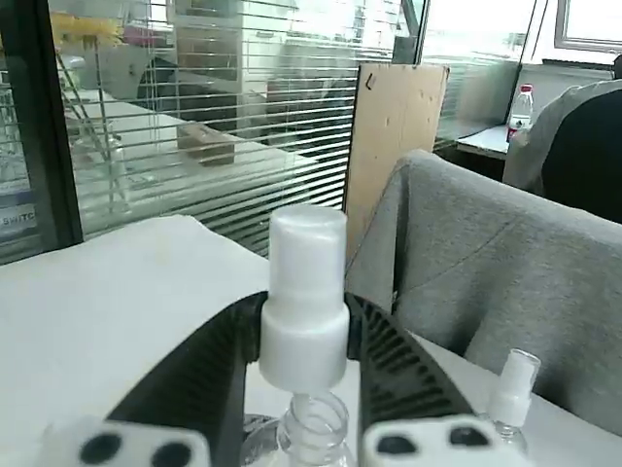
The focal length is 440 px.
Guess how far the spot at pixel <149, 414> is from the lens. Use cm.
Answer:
8.1 cm.
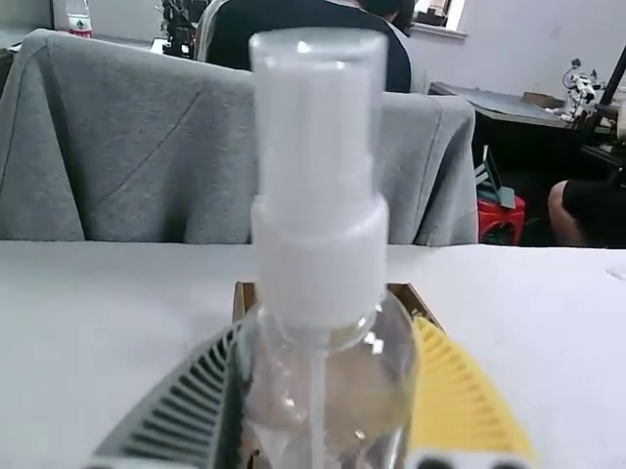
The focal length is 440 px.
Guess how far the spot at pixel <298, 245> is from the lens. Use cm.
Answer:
11.0 cm.
